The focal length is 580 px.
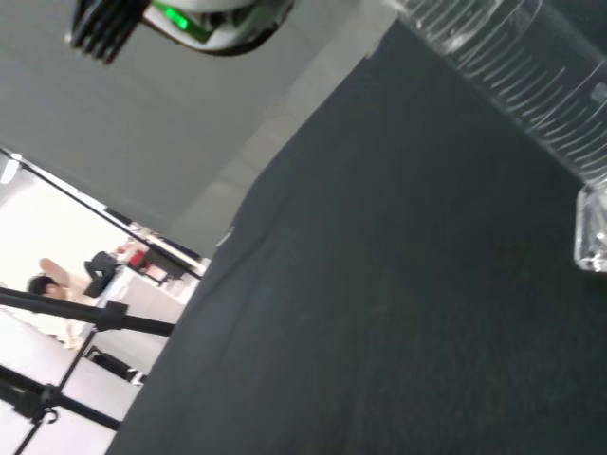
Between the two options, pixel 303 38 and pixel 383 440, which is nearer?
pixel 383 440

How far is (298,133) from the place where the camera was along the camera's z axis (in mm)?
894

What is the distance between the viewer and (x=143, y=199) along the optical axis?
2.054 meters

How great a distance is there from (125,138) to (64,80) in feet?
0.816

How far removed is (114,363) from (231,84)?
5.391 ft

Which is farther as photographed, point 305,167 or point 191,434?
point 305,167

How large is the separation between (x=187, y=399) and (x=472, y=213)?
319mm

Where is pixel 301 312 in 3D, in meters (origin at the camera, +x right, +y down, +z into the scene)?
(-0.003, 0.055, 0.378)

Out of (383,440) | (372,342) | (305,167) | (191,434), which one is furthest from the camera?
(305,167)

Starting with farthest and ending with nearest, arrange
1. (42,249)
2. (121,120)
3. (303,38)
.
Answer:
(42,249) > (121,120) > (303,38)

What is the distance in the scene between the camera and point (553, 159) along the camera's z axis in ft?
0.781

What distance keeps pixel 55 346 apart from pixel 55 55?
1.356 metres

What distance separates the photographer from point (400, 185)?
369 mm

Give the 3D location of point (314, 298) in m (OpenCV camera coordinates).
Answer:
(0.005, 0.045, 0.375)

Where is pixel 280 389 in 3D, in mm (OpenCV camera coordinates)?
(-15, 91, 329)

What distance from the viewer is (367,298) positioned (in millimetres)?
306

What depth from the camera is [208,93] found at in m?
1.772

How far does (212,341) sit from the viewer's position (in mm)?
533

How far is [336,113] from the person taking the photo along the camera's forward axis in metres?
0.722

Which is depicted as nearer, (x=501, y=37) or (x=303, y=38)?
(x=501, y=37)

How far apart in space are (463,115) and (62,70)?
5.679 ft

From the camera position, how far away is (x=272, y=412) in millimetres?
318

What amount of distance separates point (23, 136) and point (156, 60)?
23.28 inches
